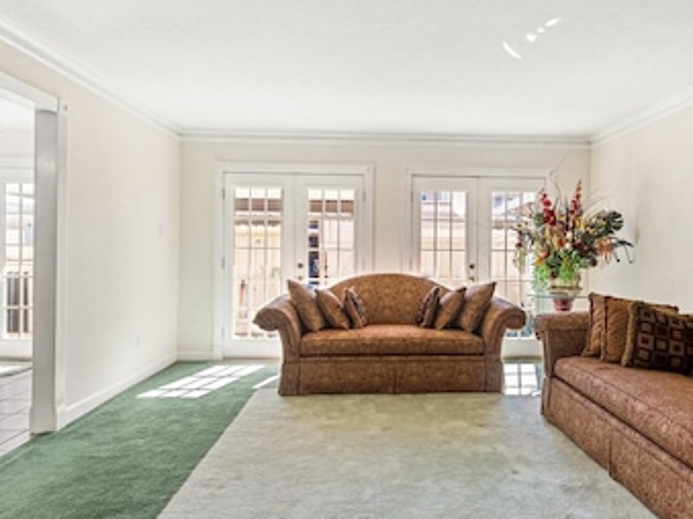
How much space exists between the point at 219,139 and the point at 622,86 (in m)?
3.97

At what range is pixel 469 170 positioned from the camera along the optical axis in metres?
5.92

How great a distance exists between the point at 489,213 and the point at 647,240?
170cm

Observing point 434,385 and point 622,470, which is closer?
point 622,470

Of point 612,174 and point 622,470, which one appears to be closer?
point 622,470

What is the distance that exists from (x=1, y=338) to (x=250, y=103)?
3.89m

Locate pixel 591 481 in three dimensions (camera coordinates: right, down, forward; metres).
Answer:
(1.29, 1.16, 2.83)

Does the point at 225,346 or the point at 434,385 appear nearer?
the point at 434,385

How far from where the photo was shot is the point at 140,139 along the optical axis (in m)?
5.07

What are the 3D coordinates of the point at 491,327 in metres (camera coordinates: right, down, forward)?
(1.24, 0.57, 4.59)

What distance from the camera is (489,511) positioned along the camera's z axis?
2.55m

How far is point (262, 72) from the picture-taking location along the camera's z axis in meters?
3.95

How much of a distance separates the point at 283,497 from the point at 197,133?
423cm

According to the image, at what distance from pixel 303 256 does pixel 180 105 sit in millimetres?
1964

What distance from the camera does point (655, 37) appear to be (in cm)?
304

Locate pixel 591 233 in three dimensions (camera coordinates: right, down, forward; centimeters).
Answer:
(204, -21, 440)

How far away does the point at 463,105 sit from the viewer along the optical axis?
464 cm

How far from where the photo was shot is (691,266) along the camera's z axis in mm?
3988

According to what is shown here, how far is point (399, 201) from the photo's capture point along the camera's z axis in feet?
19.5

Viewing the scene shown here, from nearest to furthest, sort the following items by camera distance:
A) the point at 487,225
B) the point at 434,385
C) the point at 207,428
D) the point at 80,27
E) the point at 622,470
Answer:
the point at 622,470
the point at 80,27
the point at 207,428
the point at 434,385
the point at 487,225

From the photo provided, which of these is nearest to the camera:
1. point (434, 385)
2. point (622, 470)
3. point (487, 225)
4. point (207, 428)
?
point (622, 470)

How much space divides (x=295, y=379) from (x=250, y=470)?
1.52 m

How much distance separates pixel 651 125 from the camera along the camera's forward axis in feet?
15.1
